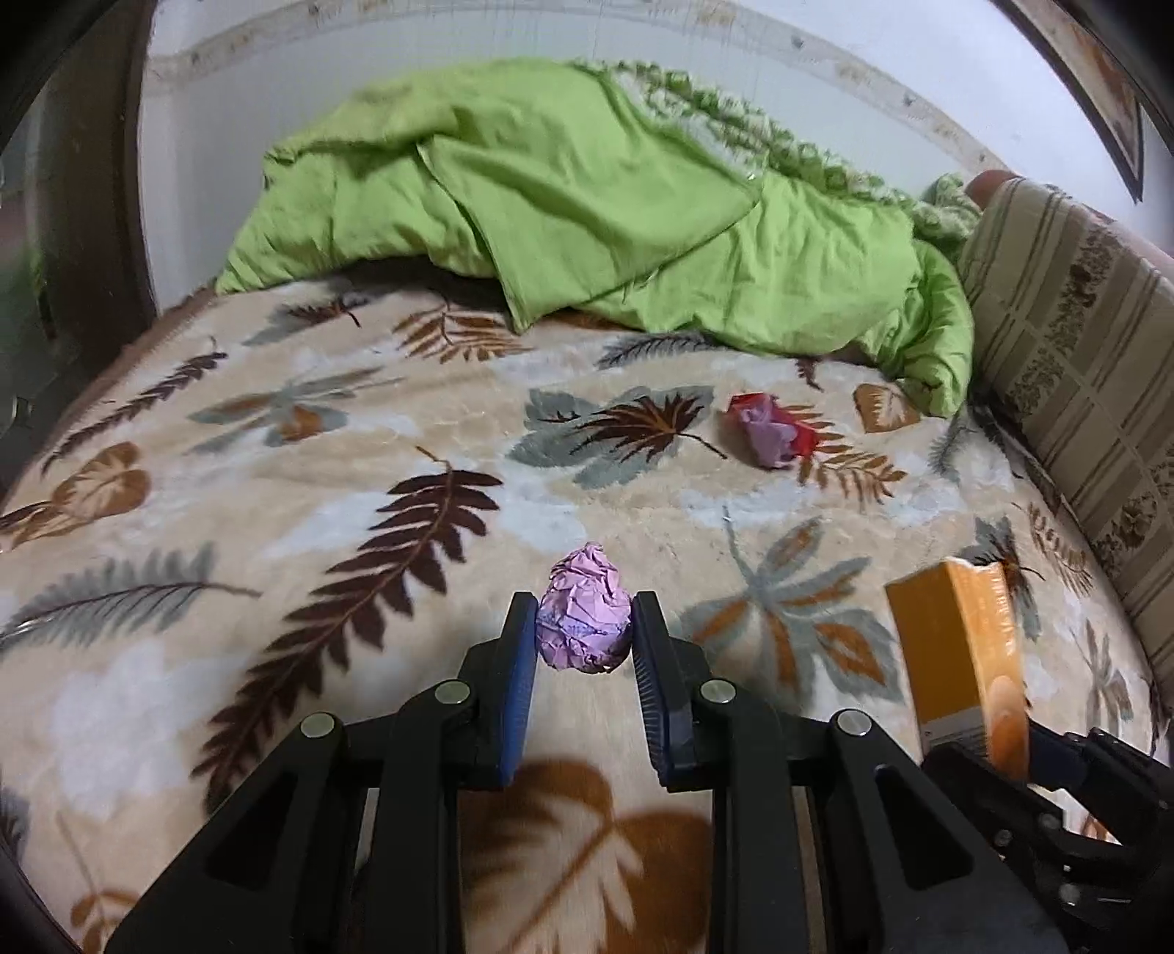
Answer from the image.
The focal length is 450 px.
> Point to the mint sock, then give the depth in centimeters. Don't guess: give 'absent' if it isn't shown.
absent
> Point to a green quilt, then give the depth in centimeters. Don't guess: give 'absent' if it isn't shown.
column 587, row 205, 37.5 cm
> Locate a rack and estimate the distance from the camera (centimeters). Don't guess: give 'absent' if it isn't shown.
absent
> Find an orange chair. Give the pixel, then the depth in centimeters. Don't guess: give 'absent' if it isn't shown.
absent
> To grasp the pink paper ball at column 585, row 621, what opening width is needed, in centimeters? Don't guess: give 'absent' if it isn't shown.
I'd estimate 2.4 cm.
> Give a pixel on the bed, and its distance along the optical axis in centimeters. Don't guess: give 'absent' if it isn't shown.
column 219, row 514, 19.9 cm
